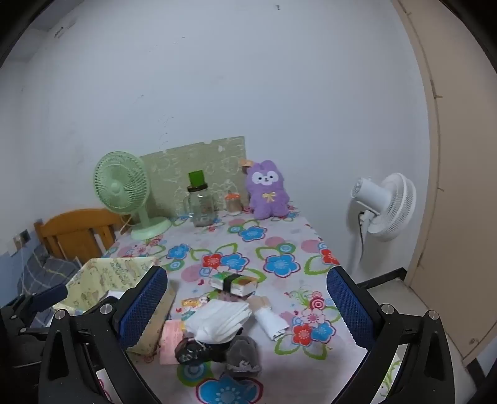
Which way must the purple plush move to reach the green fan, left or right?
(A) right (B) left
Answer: (B) left
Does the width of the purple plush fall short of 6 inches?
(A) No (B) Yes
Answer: (B) Yes
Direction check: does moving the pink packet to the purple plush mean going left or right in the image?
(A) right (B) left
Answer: (A) right
